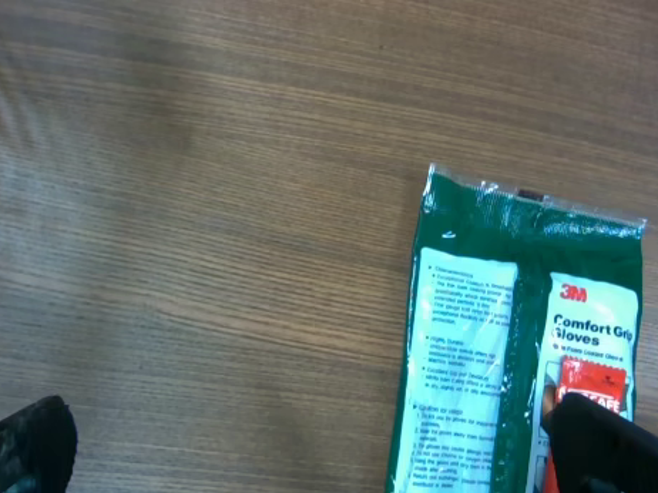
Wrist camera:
TCP approach offset of the green packet seen at 529,284	139 mm
the green packet seen at 529,284 side relative to gripper (left/right)	right
